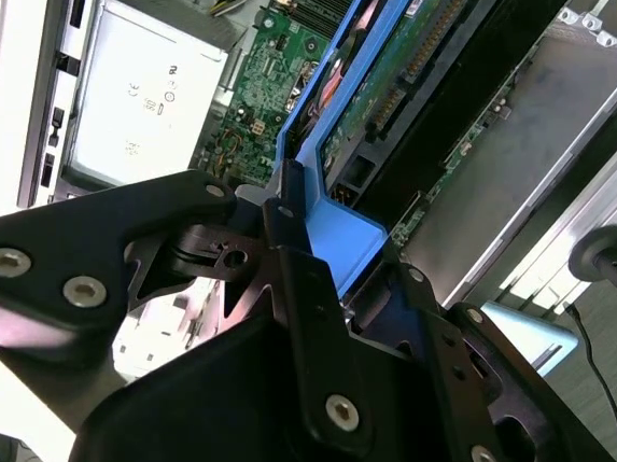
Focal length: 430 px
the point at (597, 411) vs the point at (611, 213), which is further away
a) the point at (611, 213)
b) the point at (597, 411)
b) the point at (597, 411)
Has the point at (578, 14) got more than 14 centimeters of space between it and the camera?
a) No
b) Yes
b) Yes
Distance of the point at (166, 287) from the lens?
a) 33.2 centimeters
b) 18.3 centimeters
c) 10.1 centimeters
c) 10.1 centimeters
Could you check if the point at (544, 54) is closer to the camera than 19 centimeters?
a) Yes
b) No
b) No
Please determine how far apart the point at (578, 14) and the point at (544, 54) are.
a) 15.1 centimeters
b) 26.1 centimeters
a) 15.1 centimeters
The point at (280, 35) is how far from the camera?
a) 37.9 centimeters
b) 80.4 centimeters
a) 37.9 centimeters
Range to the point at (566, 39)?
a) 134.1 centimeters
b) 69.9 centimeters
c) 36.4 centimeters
c) 36.4 centimeters
